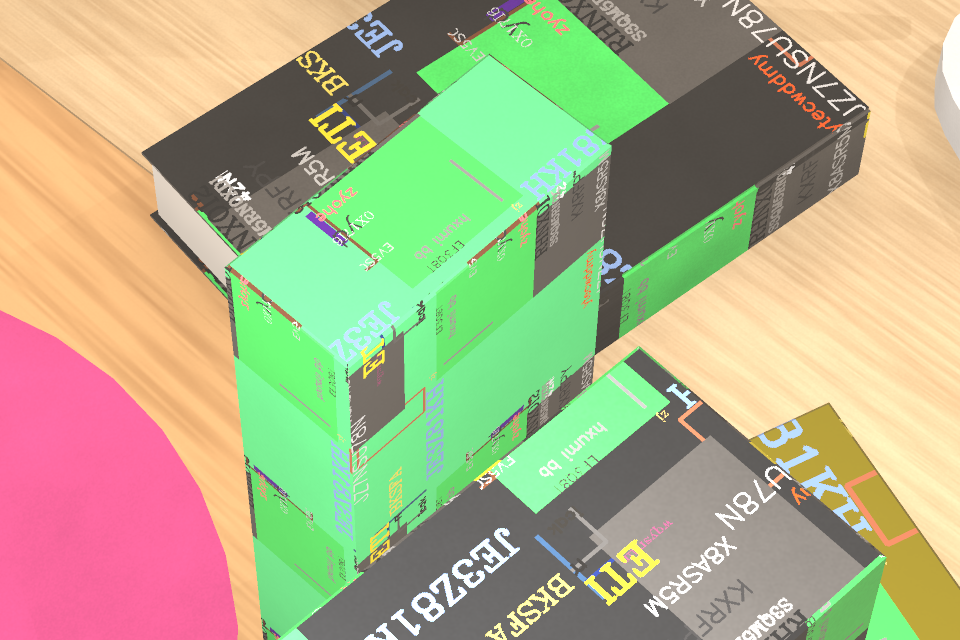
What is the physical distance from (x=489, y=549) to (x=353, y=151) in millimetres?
379

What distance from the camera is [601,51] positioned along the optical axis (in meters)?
0.863

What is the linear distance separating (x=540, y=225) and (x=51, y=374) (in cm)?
21.0

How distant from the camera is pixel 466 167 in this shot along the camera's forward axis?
65.2cm

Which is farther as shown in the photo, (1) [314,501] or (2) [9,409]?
(2) [9,409]

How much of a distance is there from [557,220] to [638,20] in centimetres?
22.3

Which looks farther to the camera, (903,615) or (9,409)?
(9,409)

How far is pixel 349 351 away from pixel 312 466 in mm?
57

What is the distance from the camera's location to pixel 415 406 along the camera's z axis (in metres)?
0.662

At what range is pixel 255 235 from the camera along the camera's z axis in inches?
32.45

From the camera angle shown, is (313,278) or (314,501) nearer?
(313,278)

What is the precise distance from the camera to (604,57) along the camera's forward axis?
0.862 metres

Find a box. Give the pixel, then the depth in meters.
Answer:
(412,328), 0.635 meters

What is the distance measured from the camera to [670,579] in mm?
472

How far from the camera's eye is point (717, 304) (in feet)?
2.793

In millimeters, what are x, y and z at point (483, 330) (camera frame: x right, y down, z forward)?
(1, 2, 665)

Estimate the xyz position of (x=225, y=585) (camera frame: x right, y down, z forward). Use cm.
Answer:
(-6.7, 7.0, 77.4)

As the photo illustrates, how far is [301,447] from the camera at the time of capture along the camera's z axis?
671mm
